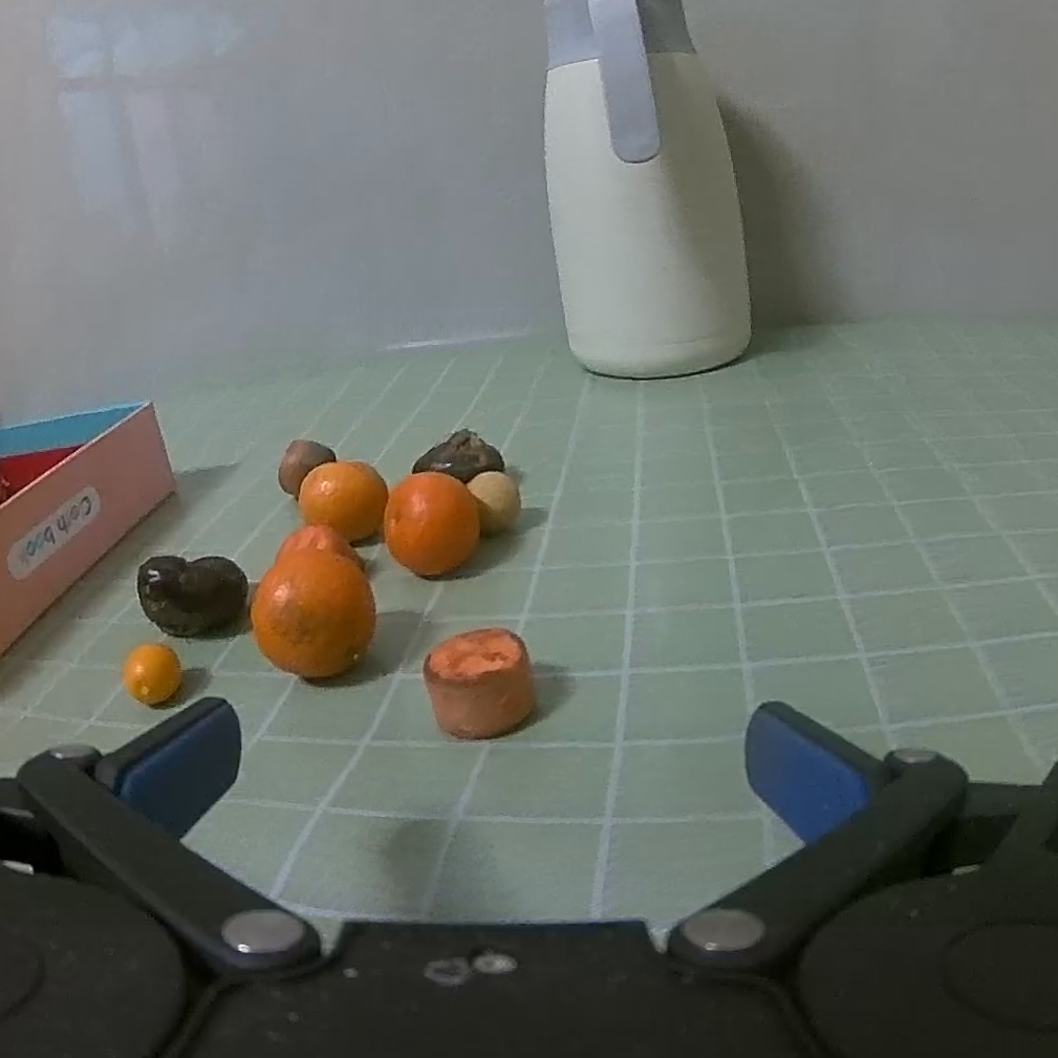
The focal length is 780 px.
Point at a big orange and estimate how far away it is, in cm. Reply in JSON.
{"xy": [314, 616], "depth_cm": 23.3}
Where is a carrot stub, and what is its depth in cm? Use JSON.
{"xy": [481, 682], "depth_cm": 20.5}
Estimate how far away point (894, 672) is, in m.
0.202
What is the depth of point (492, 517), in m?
0.318
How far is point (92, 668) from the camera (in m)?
0.278
